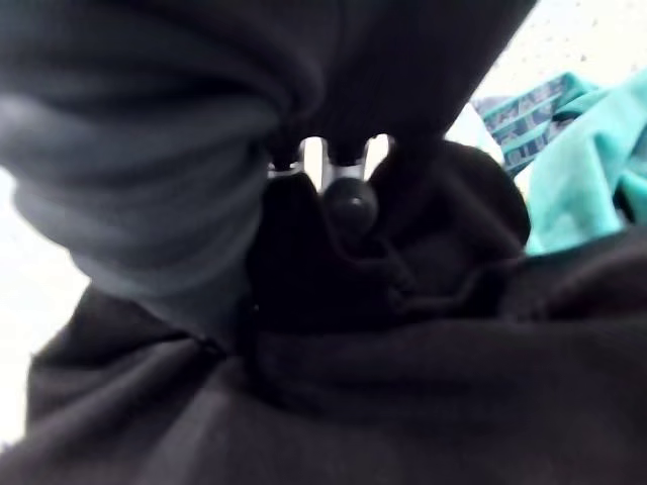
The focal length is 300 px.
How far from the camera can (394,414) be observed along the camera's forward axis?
6.6 cm

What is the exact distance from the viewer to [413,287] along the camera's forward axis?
0.087m

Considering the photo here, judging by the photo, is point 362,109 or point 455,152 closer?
point 362,109

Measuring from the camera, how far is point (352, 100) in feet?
0.205

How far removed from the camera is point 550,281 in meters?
0.081

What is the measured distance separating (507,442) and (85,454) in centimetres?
8.7

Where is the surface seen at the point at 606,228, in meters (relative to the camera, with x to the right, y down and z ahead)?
(0.138, -0.013, 0.144)

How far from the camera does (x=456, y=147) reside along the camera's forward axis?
0.294 ft

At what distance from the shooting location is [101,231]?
0.164 ft

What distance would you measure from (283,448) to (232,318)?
0.101ft

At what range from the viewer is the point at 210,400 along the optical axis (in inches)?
2.74

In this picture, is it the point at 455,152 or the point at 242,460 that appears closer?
the point at 242,460

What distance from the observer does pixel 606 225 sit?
0.479 ft

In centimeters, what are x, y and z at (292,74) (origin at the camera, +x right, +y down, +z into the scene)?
(-0.3, -2.7, 4.6)

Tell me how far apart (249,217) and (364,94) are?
34 mm

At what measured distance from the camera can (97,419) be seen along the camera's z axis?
0.068 m

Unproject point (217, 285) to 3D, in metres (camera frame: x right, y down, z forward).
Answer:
(-0.022, 0.007, 0.067)

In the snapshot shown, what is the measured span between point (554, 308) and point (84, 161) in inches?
3.96

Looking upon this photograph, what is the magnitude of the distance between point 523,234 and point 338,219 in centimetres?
5.9

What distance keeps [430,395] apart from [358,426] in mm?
17

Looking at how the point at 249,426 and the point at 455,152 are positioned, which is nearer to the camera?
the point at 249,426
